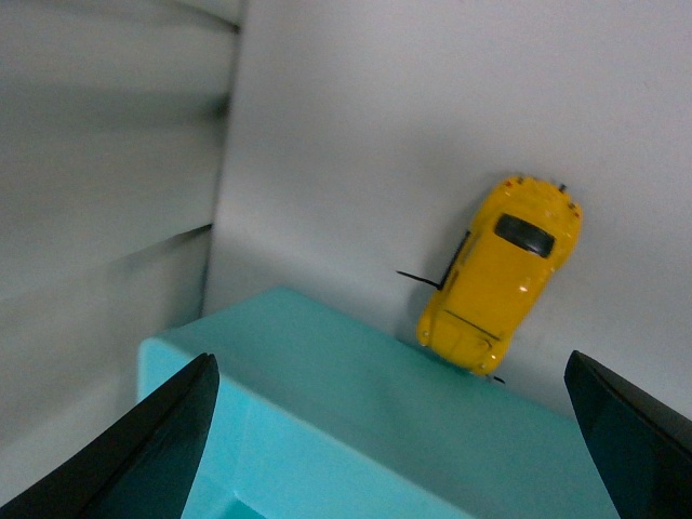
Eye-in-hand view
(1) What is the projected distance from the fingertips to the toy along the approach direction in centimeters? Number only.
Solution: 8.4
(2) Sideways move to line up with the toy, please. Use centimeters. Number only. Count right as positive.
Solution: 5.8
